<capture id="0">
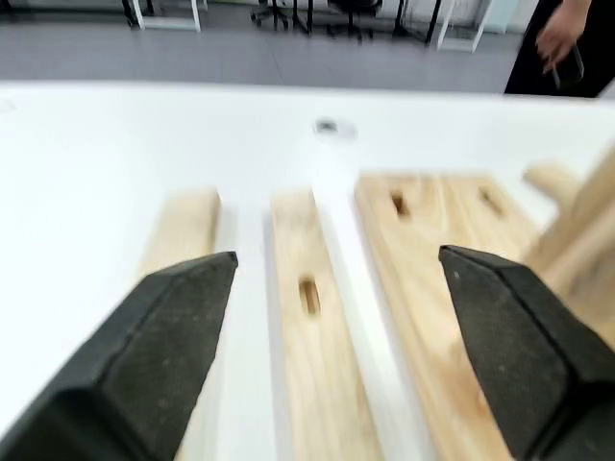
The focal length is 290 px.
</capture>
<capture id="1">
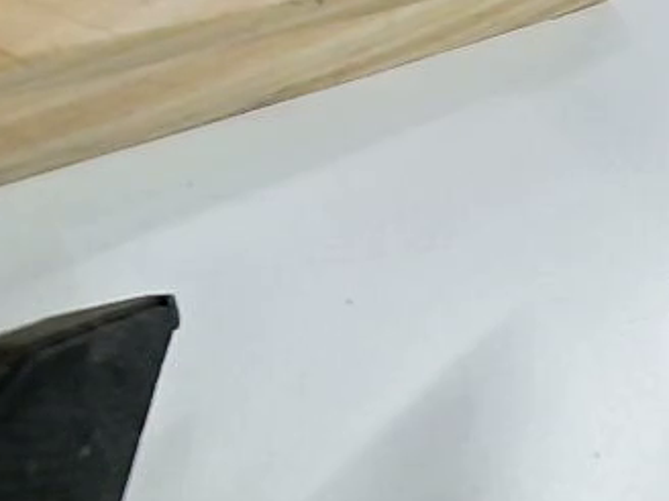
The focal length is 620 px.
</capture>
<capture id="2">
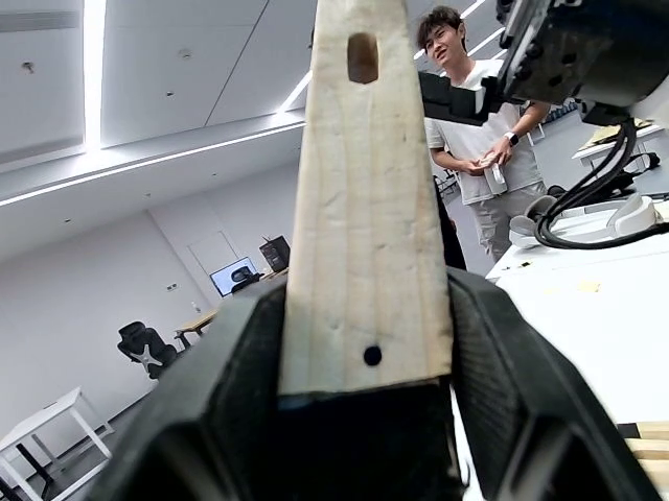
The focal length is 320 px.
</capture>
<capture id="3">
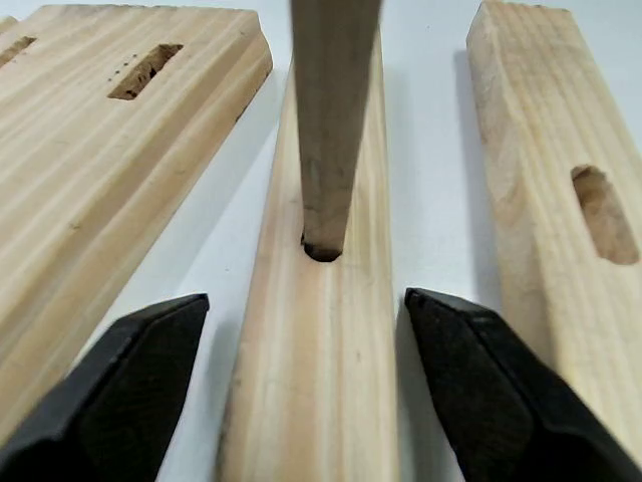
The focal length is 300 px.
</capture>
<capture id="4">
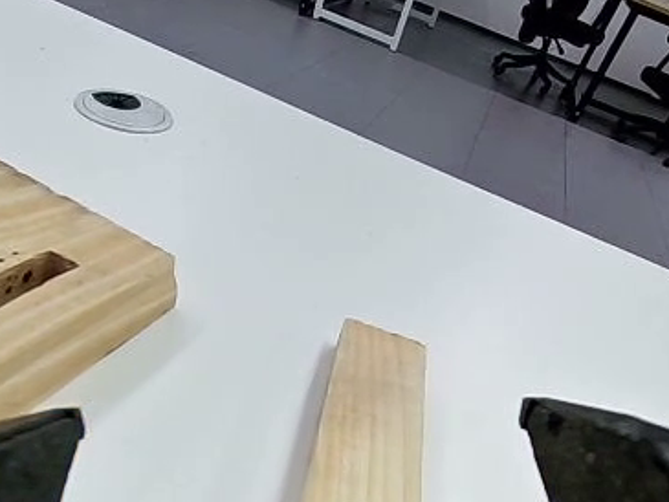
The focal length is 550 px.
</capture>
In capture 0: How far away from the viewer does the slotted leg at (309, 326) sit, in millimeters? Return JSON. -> {"answer_mm": 178}
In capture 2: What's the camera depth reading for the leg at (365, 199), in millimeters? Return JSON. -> {"answer_mm": 82}
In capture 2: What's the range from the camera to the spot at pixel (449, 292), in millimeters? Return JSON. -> {"answer_mm": 76}
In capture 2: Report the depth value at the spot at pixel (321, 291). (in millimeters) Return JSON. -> {"answer_mm": 75}
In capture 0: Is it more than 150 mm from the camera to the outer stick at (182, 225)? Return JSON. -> {"answer": true}
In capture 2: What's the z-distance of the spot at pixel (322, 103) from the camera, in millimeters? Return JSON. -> {"answer_mm": 90}
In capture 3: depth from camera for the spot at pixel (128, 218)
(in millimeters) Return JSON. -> {"answer_mm": 116}
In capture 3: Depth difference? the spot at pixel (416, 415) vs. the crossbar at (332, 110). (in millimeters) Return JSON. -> {"answer_mm": 45}
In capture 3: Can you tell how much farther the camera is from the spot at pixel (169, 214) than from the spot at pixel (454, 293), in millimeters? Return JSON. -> {"answer_mm": 25}
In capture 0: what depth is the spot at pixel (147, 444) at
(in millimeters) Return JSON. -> {"answer_mm": 54}
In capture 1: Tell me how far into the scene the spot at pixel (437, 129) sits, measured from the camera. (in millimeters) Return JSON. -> {"answer_mm": 159}
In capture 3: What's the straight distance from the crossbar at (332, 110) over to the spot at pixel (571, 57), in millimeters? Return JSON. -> {"answer_mm": 161}
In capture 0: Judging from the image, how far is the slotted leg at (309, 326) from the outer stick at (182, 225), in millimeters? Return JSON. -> {"answer_mm": 128}
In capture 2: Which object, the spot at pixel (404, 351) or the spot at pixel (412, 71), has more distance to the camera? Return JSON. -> {"answer": "spot at pixel (412, 71)"}
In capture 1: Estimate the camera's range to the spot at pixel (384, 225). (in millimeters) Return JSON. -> {"answer_mm": 142}
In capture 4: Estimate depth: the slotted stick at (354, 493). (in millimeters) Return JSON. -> {"answer_mm": 146}
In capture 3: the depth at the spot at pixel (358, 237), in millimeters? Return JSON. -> {"answer_mm": 90}
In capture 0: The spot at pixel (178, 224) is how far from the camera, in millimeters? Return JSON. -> {"answer_mm": 224}
